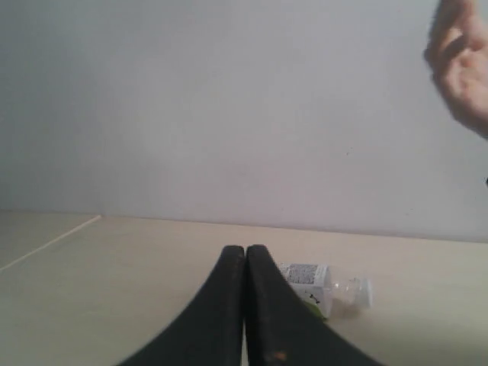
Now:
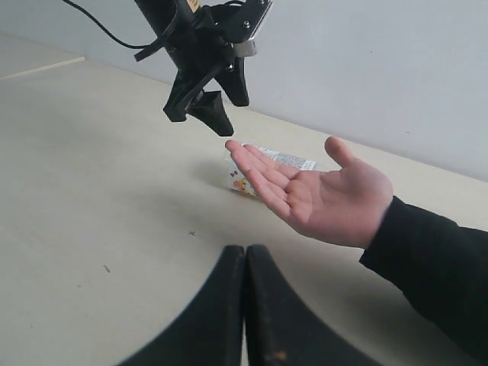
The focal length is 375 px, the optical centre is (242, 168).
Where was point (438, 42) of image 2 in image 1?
[401, 133]
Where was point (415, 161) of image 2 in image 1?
[424, 240]
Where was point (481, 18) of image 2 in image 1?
[430, 106]
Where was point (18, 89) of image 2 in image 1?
[44, 261]
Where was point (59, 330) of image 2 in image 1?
out of view
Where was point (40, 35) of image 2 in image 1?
[59, 205]
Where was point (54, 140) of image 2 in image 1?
[81, 303]
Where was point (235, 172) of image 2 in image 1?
hidden
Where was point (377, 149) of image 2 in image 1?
[385, 237]
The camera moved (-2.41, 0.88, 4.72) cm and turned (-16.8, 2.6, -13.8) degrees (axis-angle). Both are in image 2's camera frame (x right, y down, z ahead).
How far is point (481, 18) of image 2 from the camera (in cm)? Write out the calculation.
Same point in image 1: (430, 106)
Lens distortion: small
Corrected for the turn = (430, 106) rotated by (16.8, -2.6, 13.8) degrees = (446, 37)
Disparity in x = 446 - 481 = -35 px
Pixels from centre = 446 - 242 = 204 px
Depth = (focal length * move right - pixels from centre * move ahead) / disparity = (375 * (-2.41) - 204 * 4.72) / (-35) = (-903.75 - 962.88) / (-35) = -1866.63 / (-35) = 53.3 cm
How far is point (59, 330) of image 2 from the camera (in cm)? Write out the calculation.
Same point in image 1: out of view, so can't triangulate
Estimated depth ~ 35.5 cm
